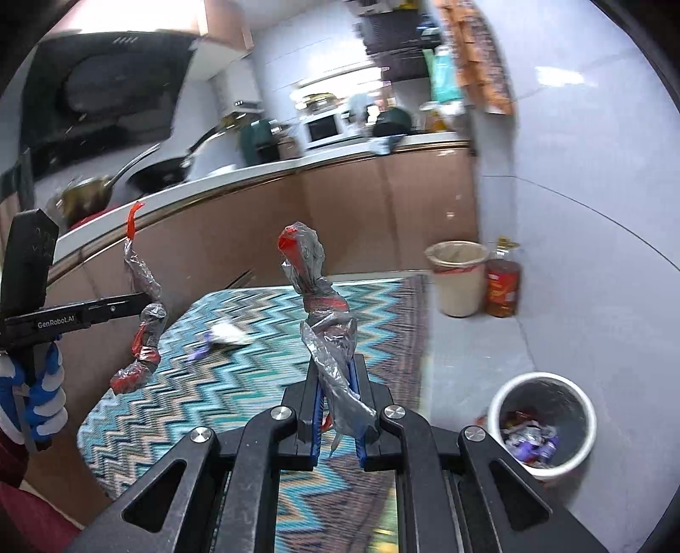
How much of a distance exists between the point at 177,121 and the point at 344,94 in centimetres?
119.8

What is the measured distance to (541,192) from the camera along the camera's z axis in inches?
22.94

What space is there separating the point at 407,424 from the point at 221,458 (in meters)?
0.058

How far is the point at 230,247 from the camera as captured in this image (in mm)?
876

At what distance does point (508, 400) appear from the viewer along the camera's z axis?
439 mm

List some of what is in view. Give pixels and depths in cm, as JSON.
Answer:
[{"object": "beige bin", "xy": [458, 283], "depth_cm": 100.1}, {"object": "red bottle", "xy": [503, 284], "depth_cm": 94.3}, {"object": "white trash bin", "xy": [541, 414], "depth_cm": 43.0}]

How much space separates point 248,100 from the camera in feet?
4.685

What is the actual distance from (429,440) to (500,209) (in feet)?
3.882

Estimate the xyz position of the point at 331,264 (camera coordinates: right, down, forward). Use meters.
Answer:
(-0.030, -0.189, 1.573)

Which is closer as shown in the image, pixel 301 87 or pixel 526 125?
pixel 526 125

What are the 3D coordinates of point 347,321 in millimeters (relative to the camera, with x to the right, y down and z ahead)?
(5, 13, 130)

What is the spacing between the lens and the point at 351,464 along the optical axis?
0.211 meters

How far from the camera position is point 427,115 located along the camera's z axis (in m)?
1.073

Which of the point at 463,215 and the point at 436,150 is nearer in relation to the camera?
the point at 436,150

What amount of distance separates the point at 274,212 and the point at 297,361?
918 mm

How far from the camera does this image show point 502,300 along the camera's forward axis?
0.975m

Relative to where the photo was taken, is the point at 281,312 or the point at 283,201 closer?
the point at 281,312

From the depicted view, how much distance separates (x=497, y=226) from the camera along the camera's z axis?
97.6 centimetres
